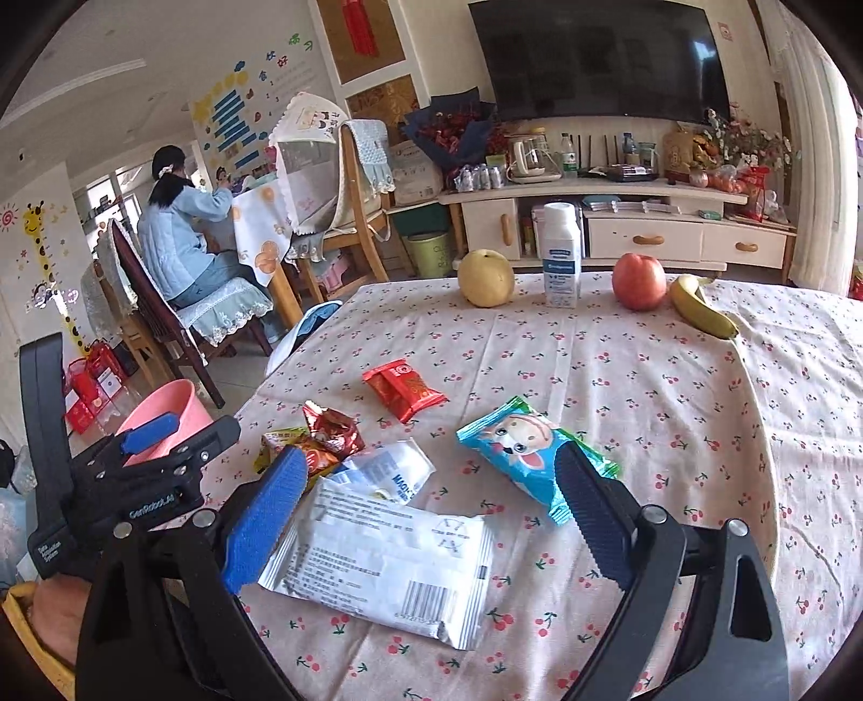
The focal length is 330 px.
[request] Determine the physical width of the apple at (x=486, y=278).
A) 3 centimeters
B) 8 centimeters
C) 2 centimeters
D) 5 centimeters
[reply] B
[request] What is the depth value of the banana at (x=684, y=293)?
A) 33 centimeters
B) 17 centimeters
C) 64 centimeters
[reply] A
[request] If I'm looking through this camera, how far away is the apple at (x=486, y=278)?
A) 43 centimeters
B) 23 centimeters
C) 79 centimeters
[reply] A
